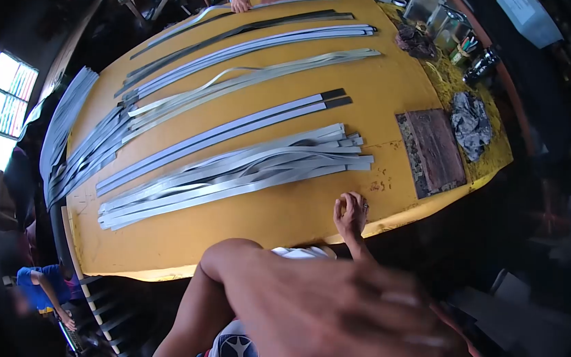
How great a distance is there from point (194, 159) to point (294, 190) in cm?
34.4

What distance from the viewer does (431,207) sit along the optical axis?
58.8 cm

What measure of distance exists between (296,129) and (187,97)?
426 mm

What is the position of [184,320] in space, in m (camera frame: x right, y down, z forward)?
(-0.136, 0.186, 0.207)

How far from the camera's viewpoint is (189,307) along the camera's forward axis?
8.85 inches

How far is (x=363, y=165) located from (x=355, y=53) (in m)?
0.433

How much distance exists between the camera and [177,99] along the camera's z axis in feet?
2.248

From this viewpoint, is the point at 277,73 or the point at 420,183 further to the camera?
the point at 277,73

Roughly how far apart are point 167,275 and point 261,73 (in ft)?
2.745

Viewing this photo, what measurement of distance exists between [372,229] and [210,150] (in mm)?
582

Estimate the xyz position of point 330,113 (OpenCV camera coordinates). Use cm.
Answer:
(14.5, -21.3, 65.7)

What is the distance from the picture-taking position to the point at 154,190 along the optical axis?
64.8 cm

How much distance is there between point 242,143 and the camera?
0.658 m

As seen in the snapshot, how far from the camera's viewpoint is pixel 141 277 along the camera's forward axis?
2.217ft

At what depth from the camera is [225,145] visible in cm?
66.0

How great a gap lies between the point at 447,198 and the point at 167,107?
3.602 feet

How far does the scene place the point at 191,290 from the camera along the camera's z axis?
25.1cm

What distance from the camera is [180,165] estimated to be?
0.658m

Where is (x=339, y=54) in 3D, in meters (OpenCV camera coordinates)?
(0.194, -0.460, 0.660)
